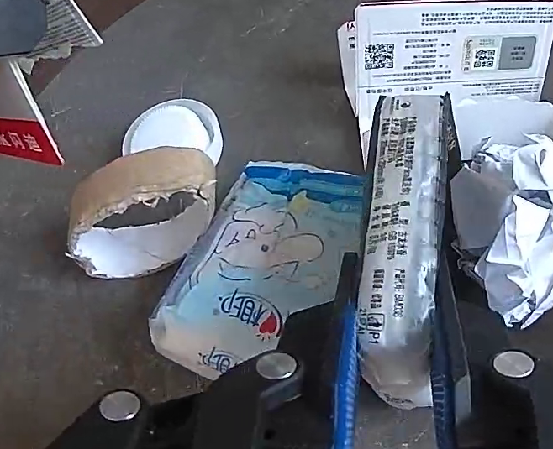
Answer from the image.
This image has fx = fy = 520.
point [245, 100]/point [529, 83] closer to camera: point [529, 83]
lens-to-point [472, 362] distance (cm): 8.3
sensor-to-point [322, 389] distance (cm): 8.4
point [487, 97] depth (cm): 18.2
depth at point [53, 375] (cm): 16.4
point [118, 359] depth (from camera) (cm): 16.4
